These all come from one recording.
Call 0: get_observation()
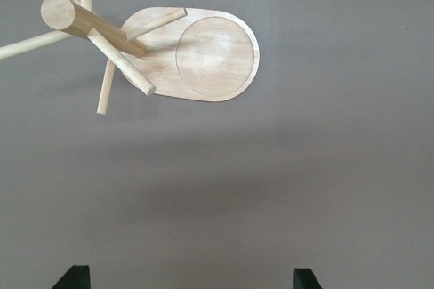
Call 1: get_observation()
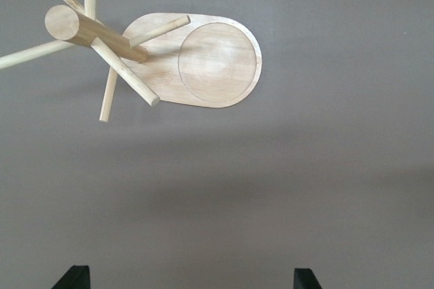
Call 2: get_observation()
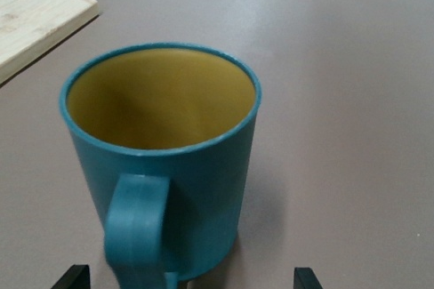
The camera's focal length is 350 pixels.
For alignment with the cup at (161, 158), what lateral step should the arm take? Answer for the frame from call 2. 0.3 inches to the left
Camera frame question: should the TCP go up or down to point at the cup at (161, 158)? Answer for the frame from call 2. up
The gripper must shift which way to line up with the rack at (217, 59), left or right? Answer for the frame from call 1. right
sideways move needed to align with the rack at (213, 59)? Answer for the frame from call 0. 0.2 inches to the right
